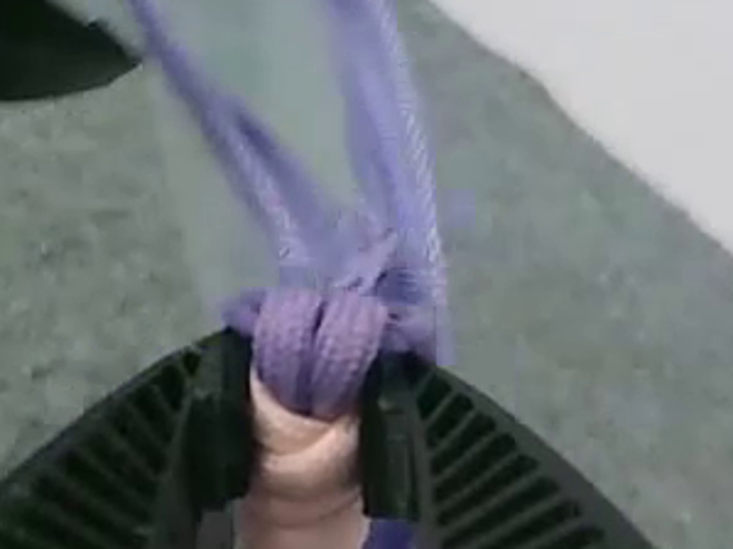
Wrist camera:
Which is nearer to the camera, would you say: the surface at 557,126 or the surface at 209,430? The surface at 209,430.
Do you think the surface at 99,283 or the surface at 555,209 is closer to the camera? The surface at 99,283.
Need depth of the surface at 253,158 from the camera. (in centimetres) 14.9 cm.
Is the surface at 449,40 farther from the camera than the surface at 221,236? Reply YES or NO. YES.
how far between the surface at 555,209 and the surface at 557,126
(in centimetres) 7.2 cm.
